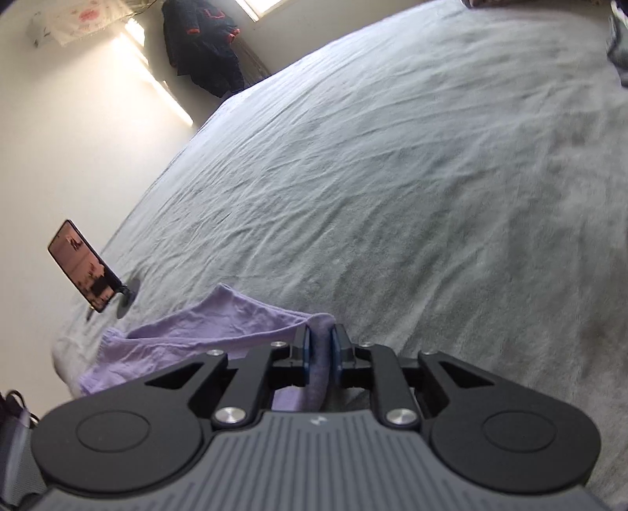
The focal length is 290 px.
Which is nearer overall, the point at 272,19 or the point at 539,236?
the point at 539,236

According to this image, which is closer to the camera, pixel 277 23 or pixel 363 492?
pixel 363 492

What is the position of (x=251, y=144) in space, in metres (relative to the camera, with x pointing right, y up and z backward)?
(-0.134, 0.239, -0.560)

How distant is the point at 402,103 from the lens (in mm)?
306

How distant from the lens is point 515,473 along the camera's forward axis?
0.107ft

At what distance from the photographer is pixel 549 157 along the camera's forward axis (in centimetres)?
14.1

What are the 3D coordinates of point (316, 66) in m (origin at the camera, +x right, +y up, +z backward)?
(0.000, 0.670, -0.848)

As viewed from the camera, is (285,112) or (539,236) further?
(285,112)

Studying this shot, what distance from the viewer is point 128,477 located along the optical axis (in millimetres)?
33

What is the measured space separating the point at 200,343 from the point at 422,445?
0.191 meters

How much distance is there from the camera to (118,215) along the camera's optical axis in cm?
159.6

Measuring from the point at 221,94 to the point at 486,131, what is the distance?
8.407 ft

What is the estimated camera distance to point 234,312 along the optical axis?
0.228 m

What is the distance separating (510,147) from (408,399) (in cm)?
19.8

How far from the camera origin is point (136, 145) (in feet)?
5.723

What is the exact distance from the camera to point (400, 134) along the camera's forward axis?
263 mm

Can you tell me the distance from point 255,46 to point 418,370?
2.967 m
